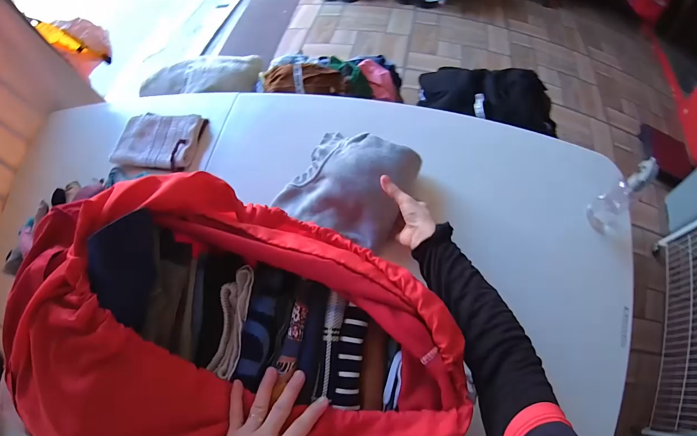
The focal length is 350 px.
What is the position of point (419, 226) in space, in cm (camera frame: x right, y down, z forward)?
(9.7, 1.0, 46.8)

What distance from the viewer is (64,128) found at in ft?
3.523

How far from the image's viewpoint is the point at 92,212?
27.5 cm

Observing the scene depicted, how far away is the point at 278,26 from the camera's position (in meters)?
1.987

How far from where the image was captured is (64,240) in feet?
0.902

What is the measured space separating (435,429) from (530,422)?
8.9cm

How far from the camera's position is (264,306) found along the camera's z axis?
34.8 centimetres

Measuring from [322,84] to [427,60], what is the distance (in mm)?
1077

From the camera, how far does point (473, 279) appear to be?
397 mm

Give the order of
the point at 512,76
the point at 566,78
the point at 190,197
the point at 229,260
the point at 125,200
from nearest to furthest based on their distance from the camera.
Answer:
the point at 125,200
the point at 190,197
the point at 229,260
the point at 512,76
the point at 566,78

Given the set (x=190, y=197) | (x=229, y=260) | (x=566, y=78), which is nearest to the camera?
(x=190, y=197)

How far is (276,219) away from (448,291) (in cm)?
22.3

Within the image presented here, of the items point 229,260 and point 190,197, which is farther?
point 229,260

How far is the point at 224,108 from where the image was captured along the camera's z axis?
75.5cm

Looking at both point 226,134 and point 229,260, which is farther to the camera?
point 226,134

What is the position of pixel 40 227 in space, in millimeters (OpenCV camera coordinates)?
(-343, -3, 273)

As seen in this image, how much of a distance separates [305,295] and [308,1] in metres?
2.390

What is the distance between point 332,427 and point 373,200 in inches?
13.93

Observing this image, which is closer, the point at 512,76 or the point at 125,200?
the point at 125,200

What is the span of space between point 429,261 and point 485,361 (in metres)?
0.150

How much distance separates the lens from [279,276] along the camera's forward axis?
0.367 m

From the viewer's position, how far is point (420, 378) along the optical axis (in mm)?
309

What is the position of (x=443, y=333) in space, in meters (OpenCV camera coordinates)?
(0.095, 0.112, 0.318)
